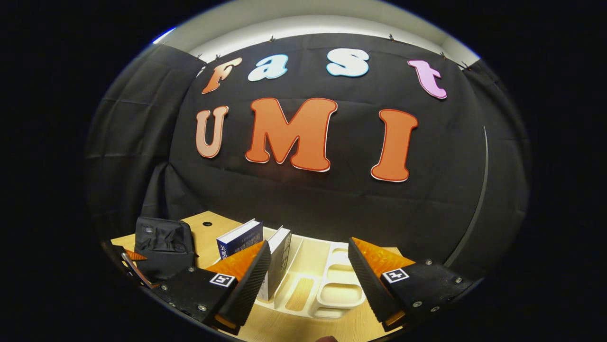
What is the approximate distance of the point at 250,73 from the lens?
1.861ft

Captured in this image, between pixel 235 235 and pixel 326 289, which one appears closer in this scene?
pixel 326 289

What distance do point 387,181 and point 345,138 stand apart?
0.750 ft

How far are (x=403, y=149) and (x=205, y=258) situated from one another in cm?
84.2

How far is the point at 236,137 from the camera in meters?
0.611

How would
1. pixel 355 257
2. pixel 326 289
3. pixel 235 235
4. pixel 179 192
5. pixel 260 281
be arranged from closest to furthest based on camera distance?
pixel 260 281
pixel 355 257
pixel 326 289
pixel 235 235
pixel 179 192

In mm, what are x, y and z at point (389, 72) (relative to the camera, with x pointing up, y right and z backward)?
(476, 344, -414)

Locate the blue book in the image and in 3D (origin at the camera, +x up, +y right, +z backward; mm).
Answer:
(239, 240), at (-154, -137, -272)

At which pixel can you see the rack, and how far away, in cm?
(332, 285), 22.5 cm

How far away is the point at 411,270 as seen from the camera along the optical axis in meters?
0.059

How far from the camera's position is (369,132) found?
47.6cm

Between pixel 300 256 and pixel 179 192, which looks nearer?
pixel 300 256

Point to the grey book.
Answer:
(277, 261)

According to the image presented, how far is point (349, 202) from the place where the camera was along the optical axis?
55.4cm

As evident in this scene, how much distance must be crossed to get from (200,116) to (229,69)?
368mm

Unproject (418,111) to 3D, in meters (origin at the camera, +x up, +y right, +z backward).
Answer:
(0.276, 0.432, -0.411)

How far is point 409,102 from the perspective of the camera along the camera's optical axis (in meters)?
0.414

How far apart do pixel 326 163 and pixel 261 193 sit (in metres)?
0.318

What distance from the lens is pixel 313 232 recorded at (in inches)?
24.92

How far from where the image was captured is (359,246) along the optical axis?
12.0cm
